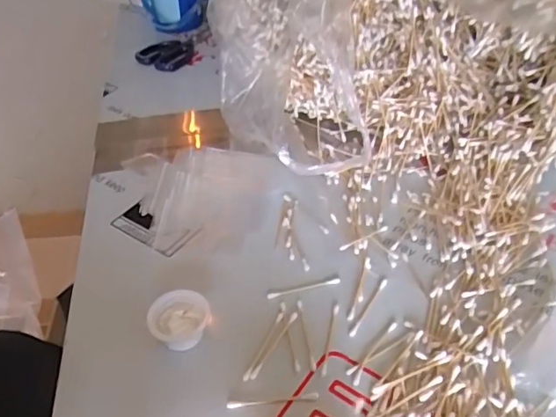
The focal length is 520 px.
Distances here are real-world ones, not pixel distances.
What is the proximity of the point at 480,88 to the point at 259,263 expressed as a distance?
0.313 meters

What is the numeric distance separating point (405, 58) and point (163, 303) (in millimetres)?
402

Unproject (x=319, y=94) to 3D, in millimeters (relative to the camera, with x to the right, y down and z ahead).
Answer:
(51, -139, 641)

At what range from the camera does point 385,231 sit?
1.818 feet

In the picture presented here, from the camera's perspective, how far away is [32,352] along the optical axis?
0.448 metres

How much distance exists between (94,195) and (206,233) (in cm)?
16.3

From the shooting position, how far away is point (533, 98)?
0.533 m

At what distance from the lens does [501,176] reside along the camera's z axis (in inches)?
22.04

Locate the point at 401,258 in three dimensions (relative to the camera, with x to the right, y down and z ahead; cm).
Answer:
(12.4, 5.0, 52.8)

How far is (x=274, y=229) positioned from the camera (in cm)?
55.8

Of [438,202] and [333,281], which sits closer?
[333,281]

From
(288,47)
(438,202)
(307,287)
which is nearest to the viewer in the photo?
(307,287)

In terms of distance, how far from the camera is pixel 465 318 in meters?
0.467

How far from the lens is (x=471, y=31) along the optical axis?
22.39 inches

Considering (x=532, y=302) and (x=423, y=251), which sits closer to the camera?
(x=532, y=302)

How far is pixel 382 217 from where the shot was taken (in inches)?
22.44

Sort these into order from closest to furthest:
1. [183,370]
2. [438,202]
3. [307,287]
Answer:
[183,370] → [307,287] → [438,202]

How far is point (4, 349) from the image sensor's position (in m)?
0.442

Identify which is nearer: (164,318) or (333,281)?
(164,318)

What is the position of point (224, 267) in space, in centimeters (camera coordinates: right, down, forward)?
(-5.4, 5.9, 53.0)

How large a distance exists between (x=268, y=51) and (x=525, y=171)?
1.077ft

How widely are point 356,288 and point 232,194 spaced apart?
185mm

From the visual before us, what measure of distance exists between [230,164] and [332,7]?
8.64 inches
